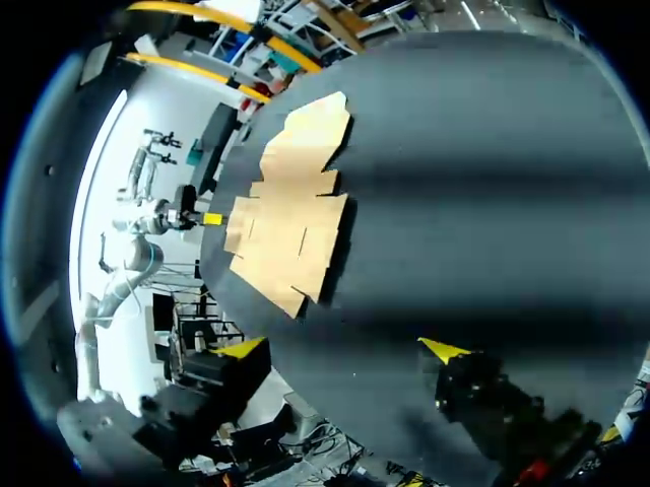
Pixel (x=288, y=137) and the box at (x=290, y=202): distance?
17.7 cm

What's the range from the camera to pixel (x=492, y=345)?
13.9 cm

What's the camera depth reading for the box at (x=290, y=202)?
34.0 cm

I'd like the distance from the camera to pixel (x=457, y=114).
17.9 cm

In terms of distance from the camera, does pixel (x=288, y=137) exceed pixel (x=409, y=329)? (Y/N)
Y

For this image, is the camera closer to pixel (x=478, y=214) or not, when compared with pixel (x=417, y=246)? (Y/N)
Y

